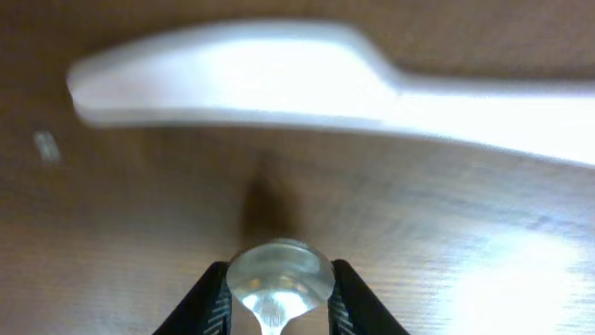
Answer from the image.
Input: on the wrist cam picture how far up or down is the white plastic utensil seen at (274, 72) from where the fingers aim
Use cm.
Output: up by 4.8
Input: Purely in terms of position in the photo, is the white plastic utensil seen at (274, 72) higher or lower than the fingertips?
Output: higher
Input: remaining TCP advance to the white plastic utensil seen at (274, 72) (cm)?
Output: 3.0
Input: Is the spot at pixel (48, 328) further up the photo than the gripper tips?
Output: no
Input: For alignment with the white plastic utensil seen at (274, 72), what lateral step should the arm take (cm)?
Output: left by 0.2
